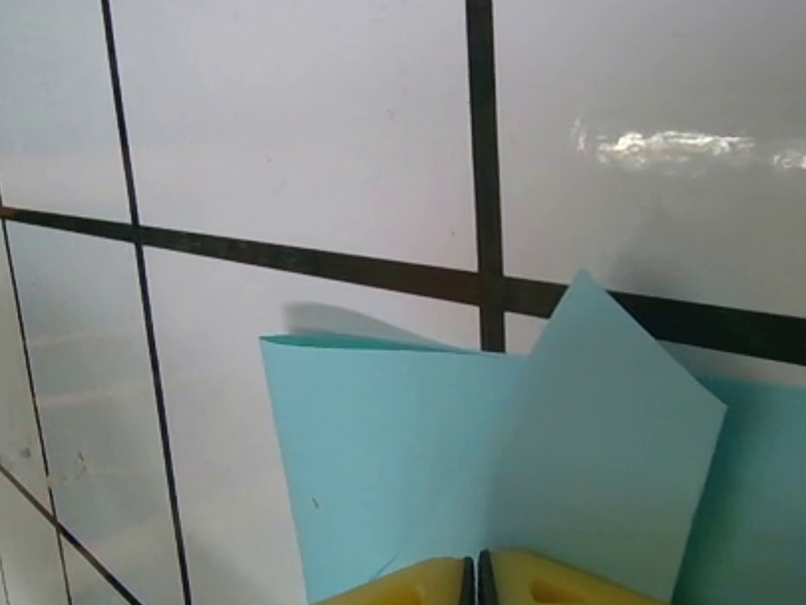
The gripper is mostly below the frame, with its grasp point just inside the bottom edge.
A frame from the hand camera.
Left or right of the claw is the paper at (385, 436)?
Left, judging by the image.
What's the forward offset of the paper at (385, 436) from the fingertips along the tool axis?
1.9 cm in the pointing direction.
